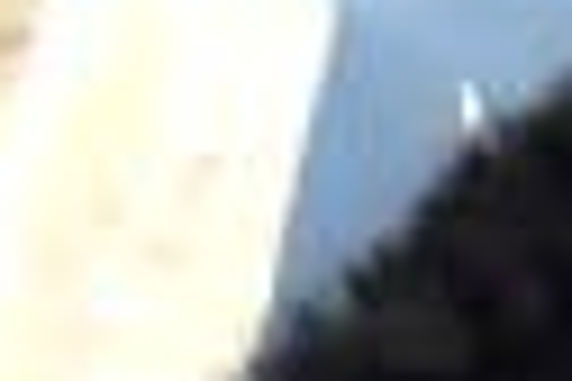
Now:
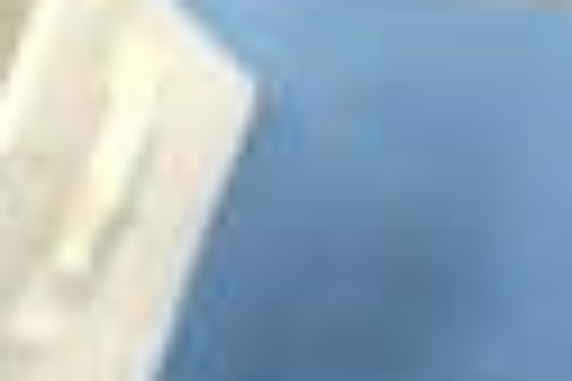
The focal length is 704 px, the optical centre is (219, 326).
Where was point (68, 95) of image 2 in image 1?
[128, 25]
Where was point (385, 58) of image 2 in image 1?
out of view
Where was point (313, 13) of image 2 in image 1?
out of view
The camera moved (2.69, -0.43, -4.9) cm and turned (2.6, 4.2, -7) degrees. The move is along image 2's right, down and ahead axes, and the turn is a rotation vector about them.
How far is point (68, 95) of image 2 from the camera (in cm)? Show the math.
Match in image 1: (128, 25)
Lens distortion: too large to triangulate
Depth ≈ 29.4 cm
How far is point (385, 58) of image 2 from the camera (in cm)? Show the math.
Match in image 1: out of view, so can't triangulate
Depth ≈ 37.3 cm
